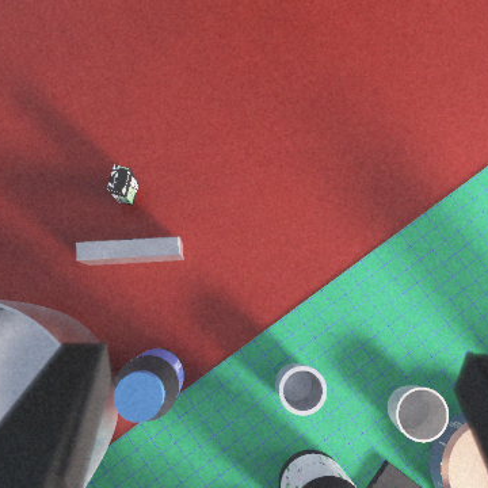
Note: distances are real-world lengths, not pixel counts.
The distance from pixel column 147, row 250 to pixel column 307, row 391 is 7.0 inches.
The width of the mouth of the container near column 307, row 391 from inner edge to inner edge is 1.2 inches.
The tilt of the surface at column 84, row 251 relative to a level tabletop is 1°.
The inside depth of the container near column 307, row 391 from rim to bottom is 1.6 inches.
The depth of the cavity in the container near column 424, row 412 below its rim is 1.2 inches.
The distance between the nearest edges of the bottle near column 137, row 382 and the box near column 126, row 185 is 4.9 inches.
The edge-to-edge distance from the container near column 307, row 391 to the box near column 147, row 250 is 4.8 inches.
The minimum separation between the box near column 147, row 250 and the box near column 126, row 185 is 1.4 inches.
